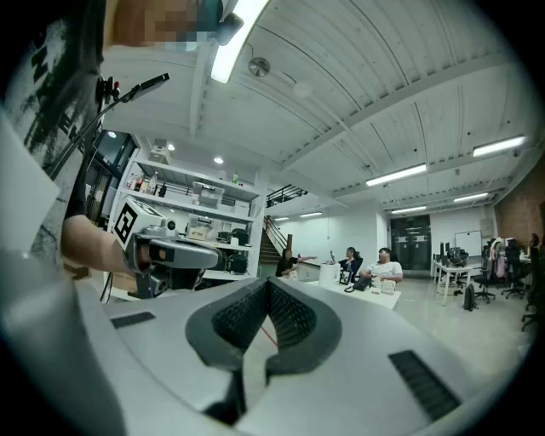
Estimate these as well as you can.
[INFO] distance from camera to the kettle located at (329, 272) (metres): 1.10
[INFO] distance from camera to the surface at (278, 120) (metres): 1.71
[INFO] distance from camera to the surface at (347, 175) (metres): 2.84
[INFO] distance from camera to the surface at (239, 237) (metres): 1.89
[INFO] distance from camera to the surface at (290, 131) (metres): 1.90
